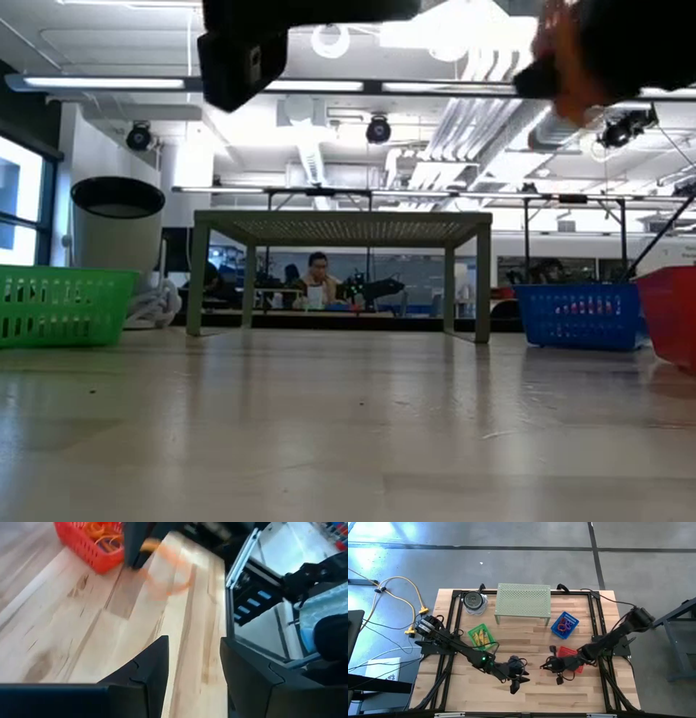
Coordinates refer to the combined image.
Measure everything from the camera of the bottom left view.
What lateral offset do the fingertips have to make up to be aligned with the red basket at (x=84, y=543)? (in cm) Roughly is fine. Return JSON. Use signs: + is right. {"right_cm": -14}
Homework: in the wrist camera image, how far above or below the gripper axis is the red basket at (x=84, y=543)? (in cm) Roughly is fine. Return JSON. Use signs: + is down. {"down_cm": -6}
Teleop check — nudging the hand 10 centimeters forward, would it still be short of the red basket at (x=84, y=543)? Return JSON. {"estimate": true}
